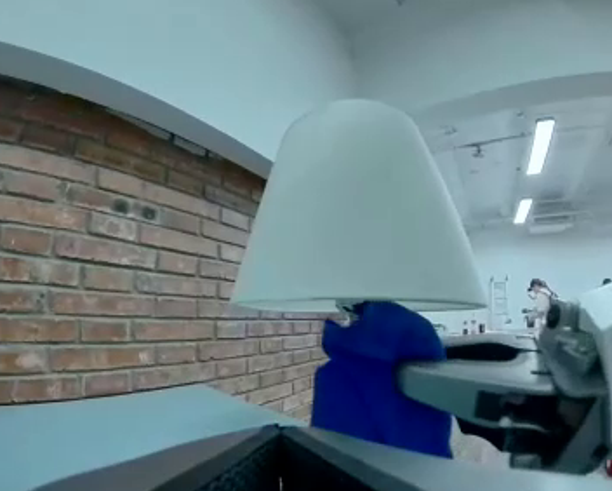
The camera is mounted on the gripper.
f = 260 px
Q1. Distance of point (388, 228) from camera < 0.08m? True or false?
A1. false

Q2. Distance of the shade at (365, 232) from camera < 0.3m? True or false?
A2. true

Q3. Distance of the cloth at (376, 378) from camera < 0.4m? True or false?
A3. true

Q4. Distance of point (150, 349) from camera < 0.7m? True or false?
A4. true

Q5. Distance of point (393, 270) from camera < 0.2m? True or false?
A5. true

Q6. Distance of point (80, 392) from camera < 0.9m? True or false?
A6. true

